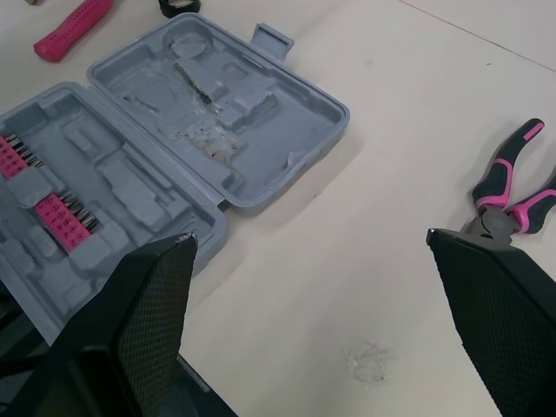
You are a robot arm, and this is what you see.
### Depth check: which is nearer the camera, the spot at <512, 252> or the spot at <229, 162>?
spot at <512, 252>

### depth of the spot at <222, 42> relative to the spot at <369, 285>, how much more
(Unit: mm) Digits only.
91

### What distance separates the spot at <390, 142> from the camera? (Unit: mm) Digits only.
273

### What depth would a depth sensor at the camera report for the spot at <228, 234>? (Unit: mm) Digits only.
234

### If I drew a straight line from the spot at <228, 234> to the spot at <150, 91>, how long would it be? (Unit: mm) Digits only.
153

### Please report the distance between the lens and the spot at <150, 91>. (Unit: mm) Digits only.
292

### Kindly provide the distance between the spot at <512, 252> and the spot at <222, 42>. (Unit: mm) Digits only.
307

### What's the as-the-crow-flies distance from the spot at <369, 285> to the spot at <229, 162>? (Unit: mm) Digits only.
131

